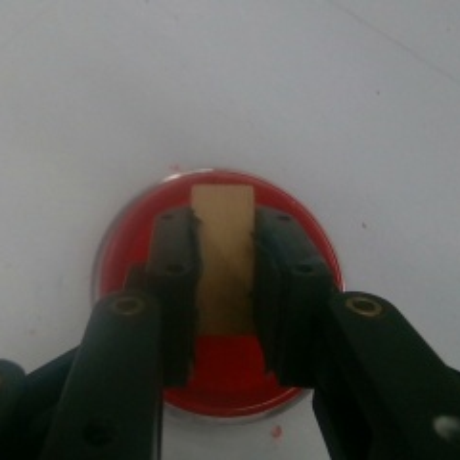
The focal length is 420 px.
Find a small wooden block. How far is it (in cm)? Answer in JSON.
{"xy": [223, 204], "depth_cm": 10.3}
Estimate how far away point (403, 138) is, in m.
0.17
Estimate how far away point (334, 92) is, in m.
0.17
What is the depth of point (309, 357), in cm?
8.1
